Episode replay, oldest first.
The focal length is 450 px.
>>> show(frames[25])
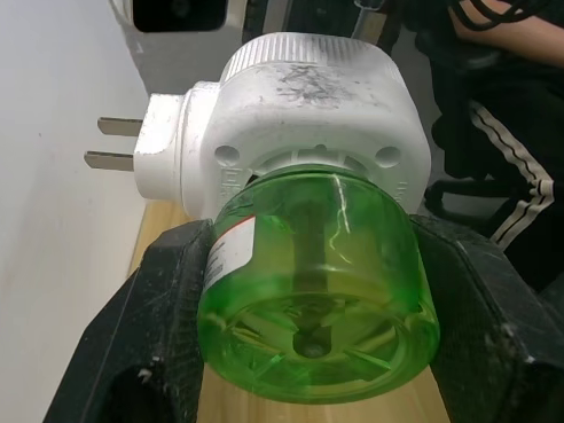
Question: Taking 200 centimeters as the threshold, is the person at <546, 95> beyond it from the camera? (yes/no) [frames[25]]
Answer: No

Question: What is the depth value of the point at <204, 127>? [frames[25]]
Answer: 10.8 centimeters

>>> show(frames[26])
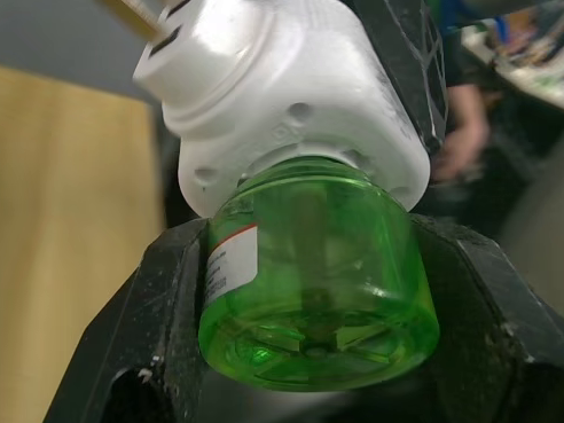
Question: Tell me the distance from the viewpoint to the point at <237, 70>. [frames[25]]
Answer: 10.1 centimeters

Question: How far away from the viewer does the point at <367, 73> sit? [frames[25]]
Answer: 10.1 centimeters

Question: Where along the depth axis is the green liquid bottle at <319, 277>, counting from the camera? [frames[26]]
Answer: 6.7 centimeters

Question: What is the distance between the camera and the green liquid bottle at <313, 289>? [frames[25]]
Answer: 6.8 centimeters

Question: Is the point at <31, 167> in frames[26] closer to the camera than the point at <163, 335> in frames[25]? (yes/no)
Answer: No

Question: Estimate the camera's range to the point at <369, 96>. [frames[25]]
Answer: 9.5 centimeters

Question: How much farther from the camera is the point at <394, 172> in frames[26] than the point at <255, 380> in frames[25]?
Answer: 2.0 centimeters

